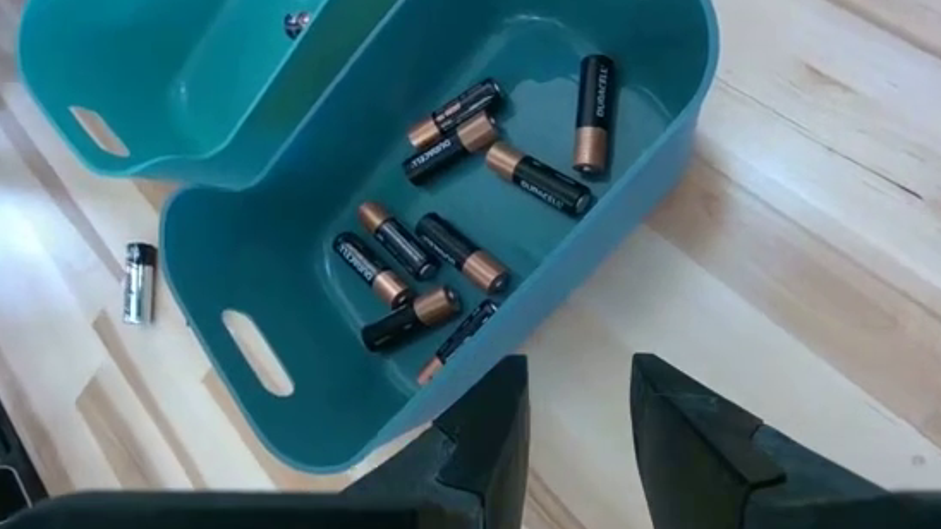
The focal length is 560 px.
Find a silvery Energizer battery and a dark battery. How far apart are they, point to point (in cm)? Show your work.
Silvery Energizer battery: pixel (139, 289), depth ≈ 33.6 cm
Dark battery: pixel (437, 306), depth ≈ 25.0 cm
Difference across the image ≈ 19.3 cm
Depth difference = 33.6 - 25.0 = 8.6 cm
Total distance = √(difference across the image² + depth difference²) = √(19.3² + 8.6²) = 21.1 cm
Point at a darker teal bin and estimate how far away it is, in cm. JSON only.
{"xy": [509, 26], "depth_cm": 26.2}
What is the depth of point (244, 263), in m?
0.252
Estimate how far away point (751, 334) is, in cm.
21.4
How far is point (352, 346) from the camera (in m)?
0.267
